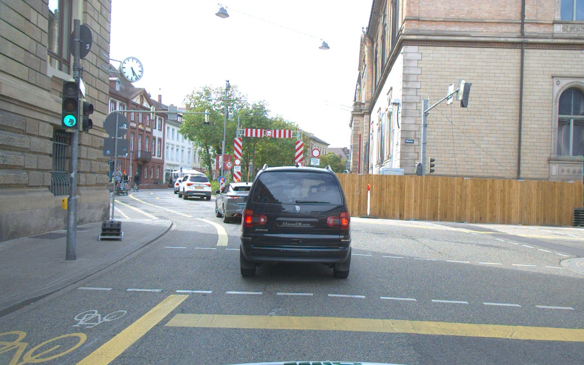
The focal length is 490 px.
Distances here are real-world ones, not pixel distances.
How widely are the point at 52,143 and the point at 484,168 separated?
2270 cm

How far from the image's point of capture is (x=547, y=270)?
9764mm

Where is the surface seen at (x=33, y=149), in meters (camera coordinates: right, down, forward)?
(-6.24, -0.67, 11.67)

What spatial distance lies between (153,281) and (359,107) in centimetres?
5297

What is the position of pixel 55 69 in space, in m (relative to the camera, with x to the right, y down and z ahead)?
(-7.21, -3.13, 14.69)

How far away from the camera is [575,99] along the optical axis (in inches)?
1114

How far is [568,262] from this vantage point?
11289 millimetres

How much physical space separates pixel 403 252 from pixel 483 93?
19473 mm

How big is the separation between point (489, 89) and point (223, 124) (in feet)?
110

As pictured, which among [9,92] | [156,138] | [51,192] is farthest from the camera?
[156,138]

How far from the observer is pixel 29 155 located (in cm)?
1154

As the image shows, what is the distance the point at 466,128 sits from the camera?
27.9m

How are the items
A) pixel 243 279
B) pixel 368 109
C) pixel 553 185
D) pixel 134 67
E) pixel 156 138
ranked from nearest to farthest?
pixel 243 279
pixel 134 67
pixel 553 185
pixel 368 109
pixel 156 138

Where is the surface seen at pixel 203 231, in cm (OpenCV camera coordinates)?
(-289, 152, 1516)

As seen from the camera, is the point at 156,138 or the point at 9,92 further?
the point at 156,138

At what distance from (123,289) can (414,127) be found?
77.7 ft

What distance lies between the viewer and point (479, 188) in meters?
23.0

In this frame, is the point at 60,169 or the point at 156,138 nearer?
the point at 60,169

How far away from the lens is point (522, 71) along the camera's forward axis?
27901 millimetres

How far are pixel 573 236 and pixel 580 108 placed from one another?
13.9 meters

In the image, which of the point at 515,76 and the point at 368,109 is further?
the point at 368,109

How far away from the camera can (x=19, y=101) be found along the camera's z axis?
10778mm

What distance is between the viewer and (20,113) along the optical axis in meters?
11.0
